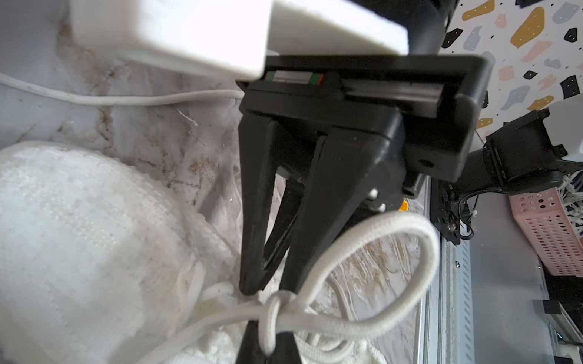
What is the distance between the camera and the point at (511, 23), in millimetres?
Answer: 538 mm
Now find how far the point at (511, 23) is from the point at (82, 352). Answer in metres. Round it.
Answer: 0.76 m
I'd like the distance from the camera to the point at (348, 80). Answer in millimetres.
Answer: 101 mm
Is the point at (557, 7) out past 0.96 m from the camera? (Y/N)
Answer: N
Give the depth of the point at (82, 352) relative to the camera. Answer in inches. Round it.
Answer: 3 in
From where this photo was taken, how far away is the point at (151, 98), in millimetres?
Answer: 160 mm
